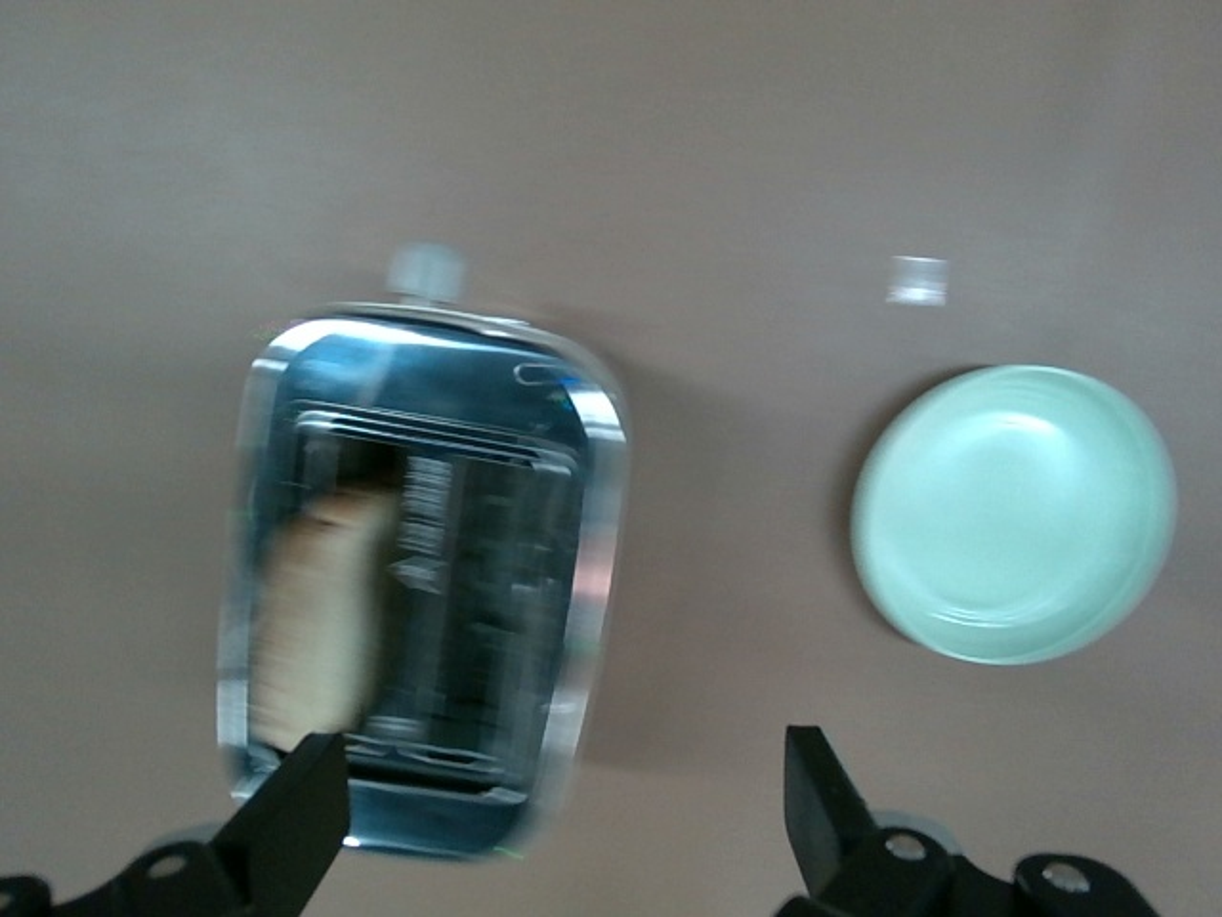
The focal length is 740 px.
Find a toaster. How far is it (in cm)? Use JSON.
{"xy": [422, 574], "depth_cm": 31.5}
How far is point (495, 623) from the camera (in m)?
0.329
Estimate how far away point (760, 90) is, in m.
0.453
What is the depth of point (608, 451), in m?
0.308
